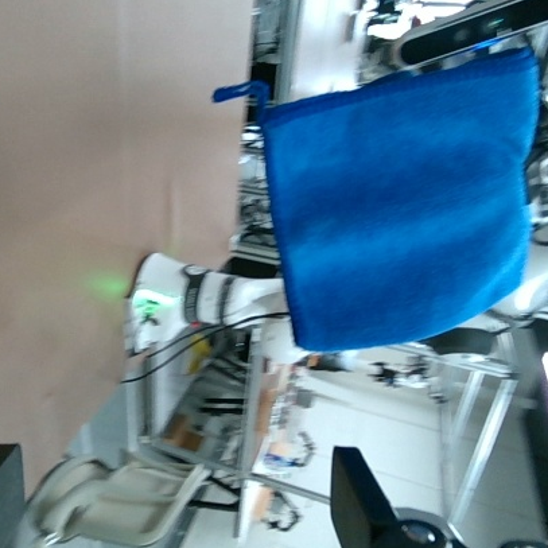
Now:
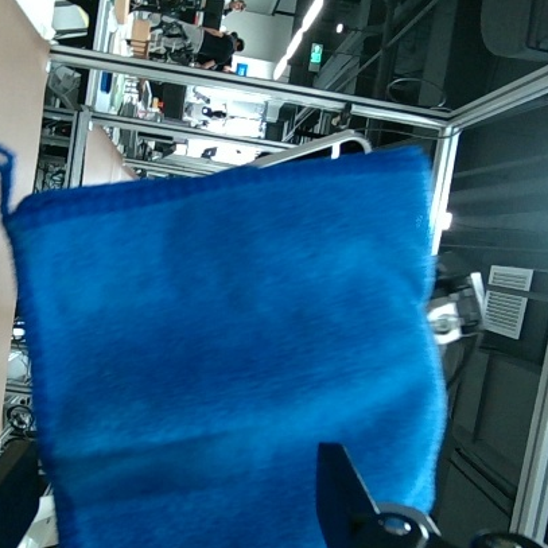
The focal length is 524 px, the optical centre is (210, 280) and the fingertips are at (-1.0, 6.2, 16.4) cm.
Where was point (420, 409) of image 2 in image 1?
[505, 226]
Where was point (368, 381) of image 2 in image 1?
[469, 206]
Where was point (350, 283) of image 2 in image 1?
[459, 146]
